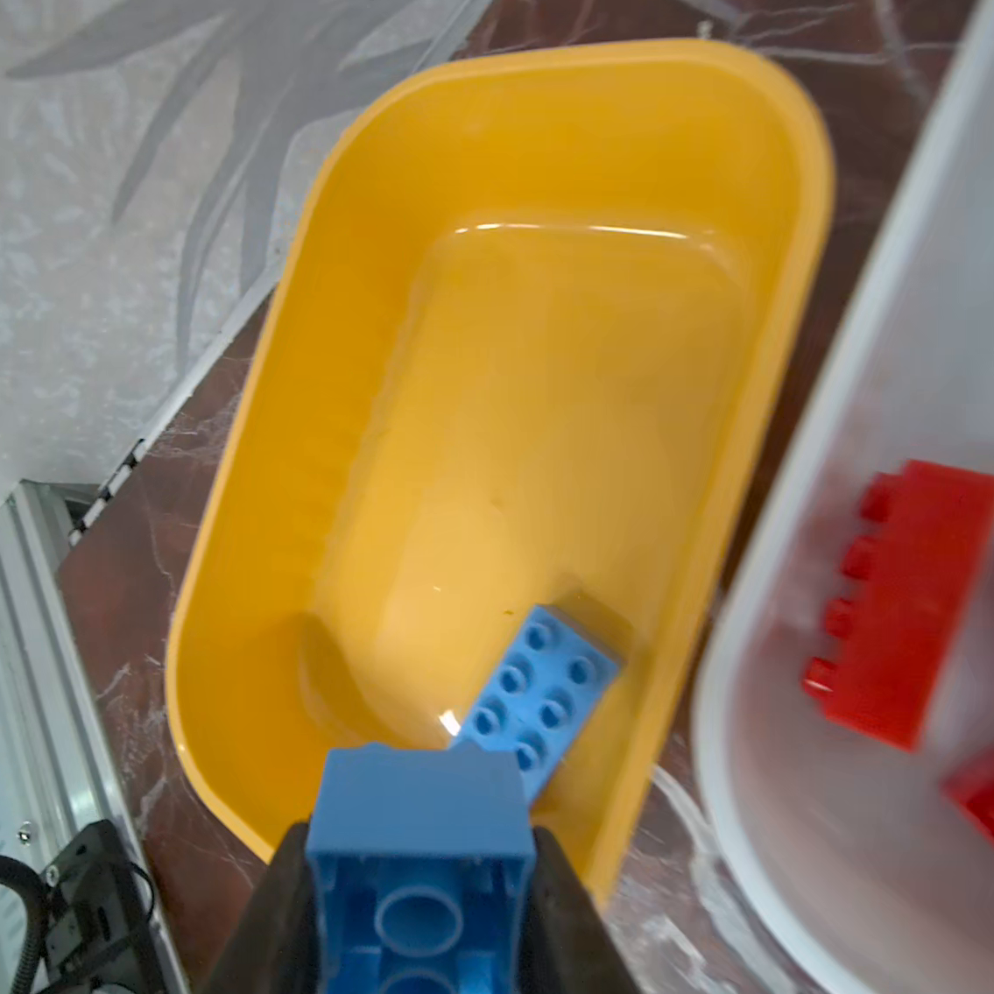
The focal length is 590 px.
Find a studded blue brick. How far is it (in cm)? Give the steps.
Position in the image: (535, 703)
Edges: (492, 674), (579, 730)
Size in pixels = sqrt((579 - 492)^2 + (730 - 674)^2) = 103 px
True size ≈ 3.1 cm
Distance from the camera = focal length * true size / size in pixels = 590 * 3.1 / 103 = 17.8 cm
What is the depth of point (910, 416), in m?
0.17
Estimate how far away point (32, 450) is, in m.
0.40
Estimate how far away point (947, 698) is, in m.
0.16
